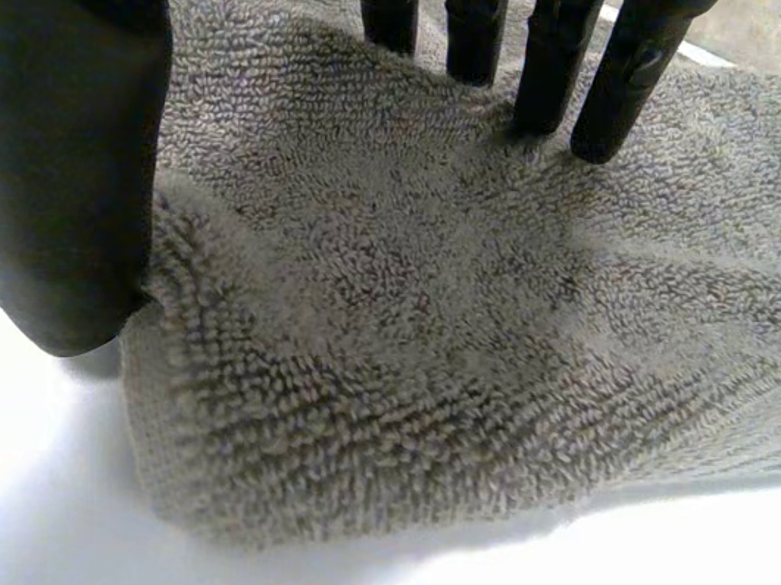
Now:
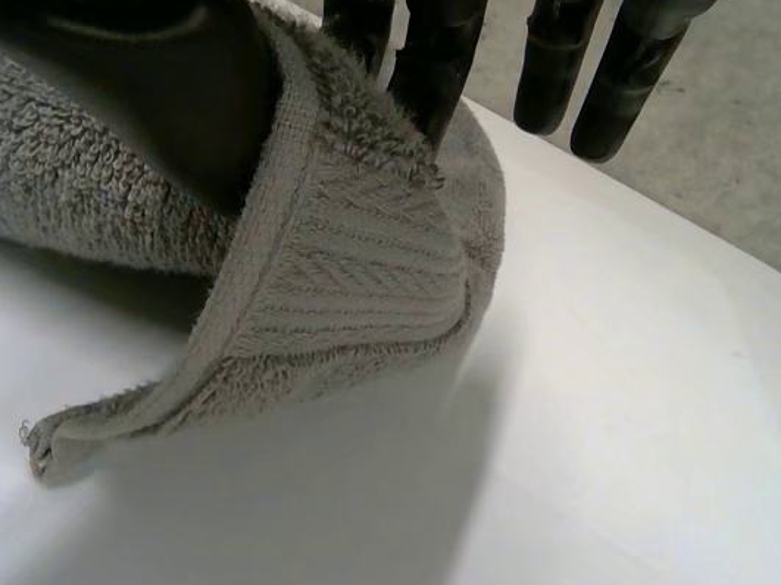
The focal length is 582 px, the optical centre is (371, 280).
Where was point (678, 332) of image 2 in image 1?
out of view
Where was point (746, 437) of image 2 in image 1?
out of view
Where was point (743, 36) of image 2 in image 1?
out of view
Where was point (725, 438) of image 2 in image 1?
out of view
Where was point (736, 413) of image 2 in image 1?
out of view
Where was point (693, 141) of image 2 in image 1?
out of view
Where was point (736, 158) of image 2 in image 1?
out of view
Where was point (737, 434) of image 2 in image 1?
out of view
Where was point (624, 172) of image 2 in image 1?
out of view
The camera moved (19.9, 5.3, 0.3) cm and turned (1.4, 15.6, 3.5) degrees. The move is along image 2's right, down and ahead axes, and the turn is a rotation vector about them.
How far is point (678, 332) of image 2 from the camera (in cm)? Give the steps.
Same point in image 1: out of view, so can't triangulate
Depth by eye ≈ 33.7 cm
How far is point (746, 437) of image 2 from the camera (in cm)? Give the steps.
Same point in image 1: out of view, so can't triangulate
Depth by eye ≈ 27.1 cm
